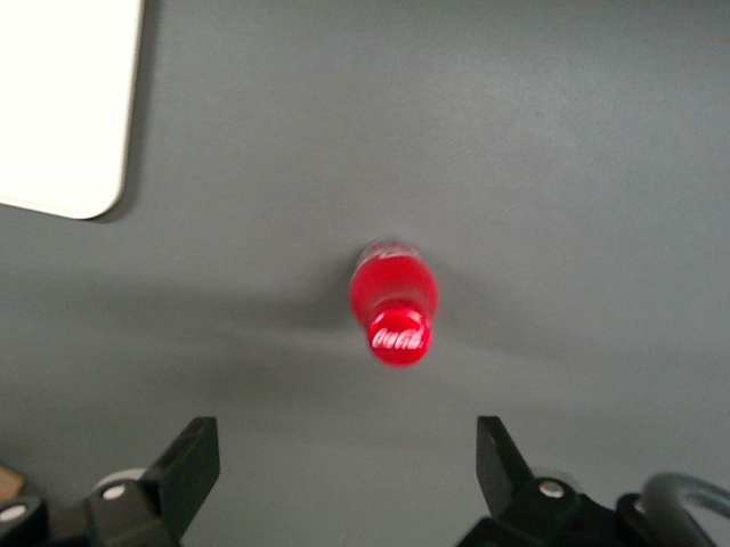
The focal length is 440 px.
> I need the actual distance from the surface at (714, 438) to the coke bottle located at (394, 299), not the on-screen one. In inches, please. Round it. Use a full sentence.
A straight line from the surface at (714, 438) to the coke bottle located at (394, 299) would be 14 inches long.
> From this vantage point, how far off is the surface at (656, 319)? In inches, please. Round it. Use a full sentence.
The distance between the camera and the surface at (656, 319) comes out to 14 inches.
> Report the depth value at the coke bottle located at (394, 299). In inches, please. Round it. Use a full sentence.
From the viewpoint of this photo, the coke bottle located at (394, 299) is 8 inches away.
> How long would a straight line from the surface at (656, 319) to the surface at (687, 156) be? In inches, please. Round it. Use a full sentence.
The 3D distance between the surface at (656, 319) and the surface at (687, 156) comes to 5 inches.
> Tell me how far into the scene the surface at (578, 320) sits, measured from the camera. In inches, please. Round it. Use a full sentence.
The surface at (578, 320) lies at roughly 14 inches from the camera.
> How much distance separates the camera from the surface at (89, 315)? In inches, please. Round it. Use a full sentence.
The scene depth at the surface at (89, 315) is 14 inches.
